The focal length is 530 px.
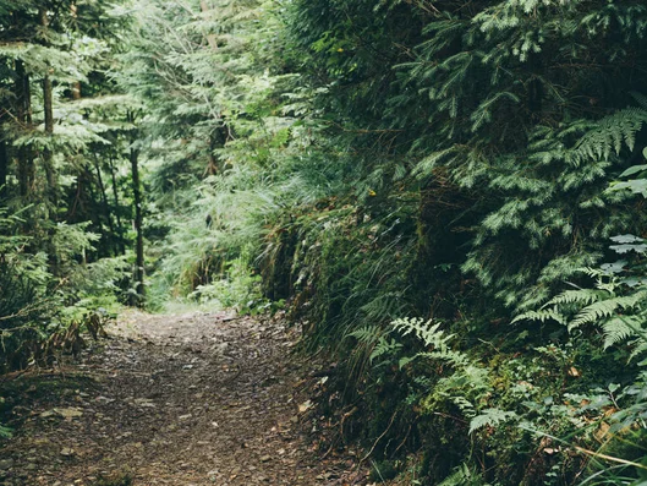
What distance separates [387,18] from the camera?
4979mm

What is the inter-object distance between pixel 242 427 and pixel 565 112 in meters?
4.44

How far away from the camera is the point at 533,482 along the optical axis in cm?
289

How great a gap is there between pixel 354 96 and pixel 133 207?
18156 mm

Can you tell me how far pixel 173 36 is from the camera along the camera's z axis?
16254 millimetres

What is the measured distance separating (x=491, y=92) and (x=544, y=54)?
457mm

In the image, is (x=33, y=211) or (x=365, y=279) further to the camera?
(x=33, y=211)

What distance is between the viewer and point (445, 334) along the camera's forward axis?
4230mm

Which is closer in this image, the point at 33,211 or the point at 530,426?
the point at 530,426

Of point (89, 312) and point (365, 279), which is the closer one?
point (365, 279)

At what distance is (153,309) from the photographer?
16185 millimetres

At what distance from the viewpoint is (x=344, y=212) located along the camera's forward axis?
755 cm

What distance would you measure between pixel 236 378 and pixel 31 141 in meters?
5.89

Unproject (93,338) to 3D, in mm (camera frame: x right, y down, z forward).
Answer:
(-3665, 1521, 8541)

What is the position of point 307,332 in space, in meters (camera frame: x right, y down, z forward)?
(-0.21, 1.20, 7.12)

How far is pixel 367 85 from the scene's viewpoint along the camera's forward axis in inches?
200

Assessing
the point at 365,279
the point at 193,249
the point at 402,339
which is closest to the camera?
the point at 402,339

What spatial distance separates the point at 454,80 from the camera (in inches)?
154

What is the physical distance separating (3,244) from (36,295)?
0.85 m

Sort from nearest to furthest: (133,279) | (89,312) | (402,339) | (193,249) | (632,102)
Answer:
(632,102) < (402,339) < (89,312) < (193,249) < (133,279)

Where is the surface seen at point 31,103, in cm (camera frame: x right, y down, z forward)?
(-599, -286, 1100)

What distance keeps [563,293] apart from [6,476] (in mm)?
5001

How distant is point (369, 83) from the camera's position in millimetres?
5060
